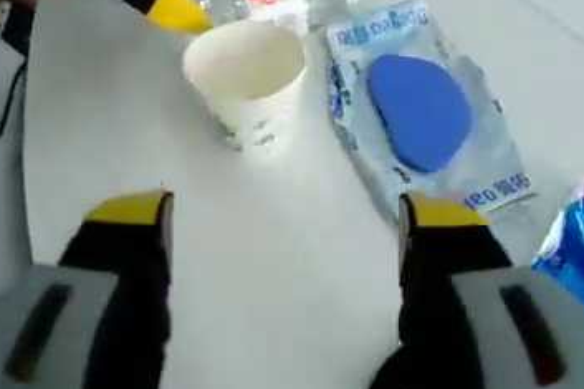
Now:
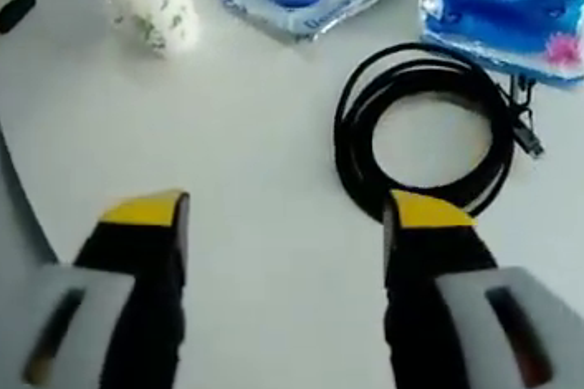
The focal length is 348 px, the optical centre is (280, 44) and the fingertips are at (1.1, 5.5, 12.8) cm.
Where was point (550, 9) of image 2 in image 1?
out of view
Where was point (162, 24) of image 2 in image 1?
[248, 138]
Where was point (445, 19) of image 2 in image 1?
[551, 261]
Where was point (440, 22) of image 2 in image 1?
[546, 264]
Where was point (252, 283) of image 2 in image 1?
out of view
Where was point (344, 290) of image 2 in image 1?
out of view
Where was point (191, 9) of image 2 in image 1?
[289, 120]
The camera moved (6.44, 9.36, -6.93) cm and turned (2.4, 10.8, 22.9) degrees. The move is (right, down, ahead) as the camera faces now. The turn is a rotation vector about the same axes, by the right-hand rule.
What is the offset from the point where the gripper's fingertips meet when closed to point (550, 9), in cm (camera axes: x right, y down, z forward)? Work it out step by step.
Same point in image 1: out of view, so can't triangulate
Estimated depth: about 19.4 cm
Right of the camera: about 19.3 cm
Down from the camera: about -2.5 cm
From the fingertips = (right, down, depth) - fingertips = (19.3, -2.5, 19.4) - (1.1, 5.5, 12.8) = (18.2, -8.0, 6.6) cm
Between the fingers? no
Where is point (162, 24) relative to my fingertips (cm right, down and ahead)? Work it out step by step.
Same point in image 1: (248, 138)
Lens distortion: small
Corrected for the turn = (248, 138) rotated by (-2.4, -10.8, -22.9) degrees = (225, 175)
Disparity in y = 175 - 24 = 151 px
Pixels from centre = 175 - 44 = 131 px
Depth = (focal length * move down - pixels from centre * move ahead) / disparity = (348 * 9.36 - 131 * (-6.93)) / 151 = (3257.28 - (-907.83)) / 151 = 4165.11 / 151 = 27.6 cm
Right of the camera: about -9.7 cm
Down from the camera: about -1.7 cm
From the fingertips = (right, down, depth) - fingertips = (-9.7, -1.7, 27.6) - (1.1, 5.5, 12.8) = (-10.8, -7.2, 14.8) cm
Between the fingers? no
